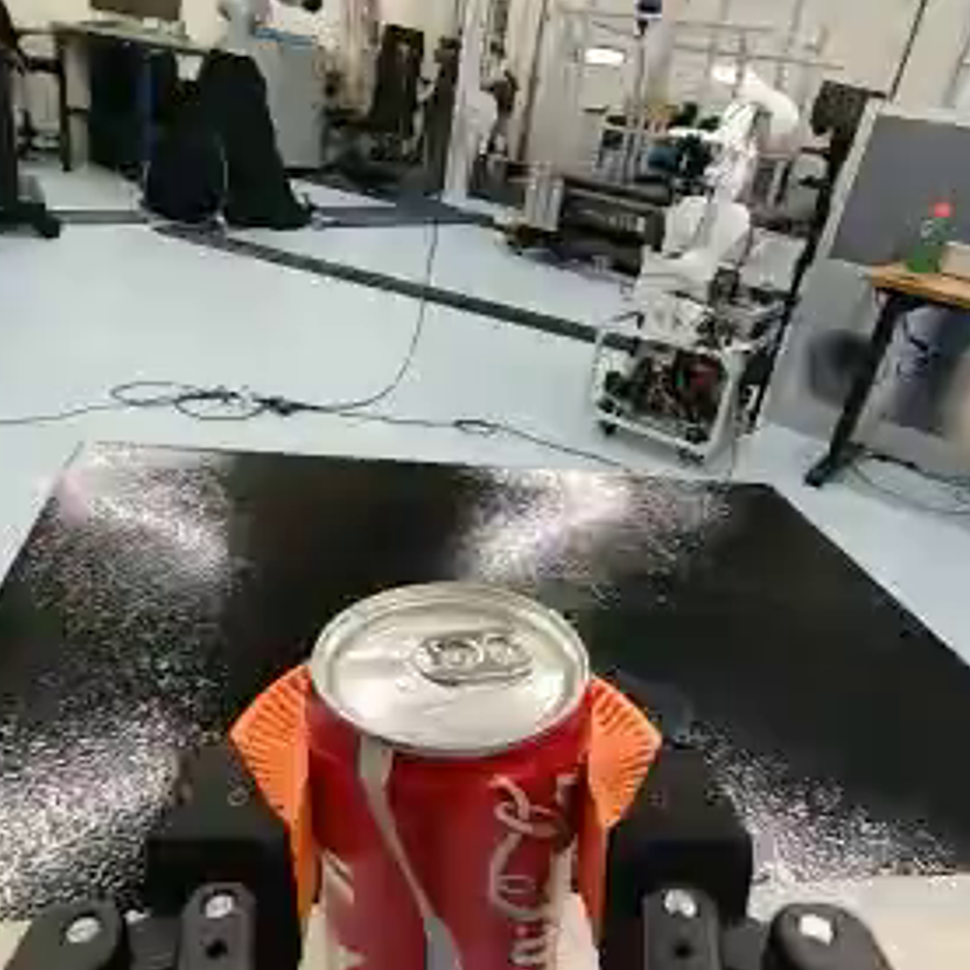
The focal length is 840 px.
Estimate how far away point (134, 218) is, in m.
5.234
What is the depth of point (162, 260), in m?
4.348
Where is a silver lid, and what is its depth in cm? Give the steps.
Location: (435, 667)
Opposite edges: (309, 668), (586, 668)
Apparent size = 586 − 309 = 277 px
Physical size ≈ 5.8 cm
Depth = focal length × physical size ÷ apparent size = 840 × 5.8 ÷ 277 = 17.6 cm
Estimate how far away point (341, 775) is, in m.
0.169
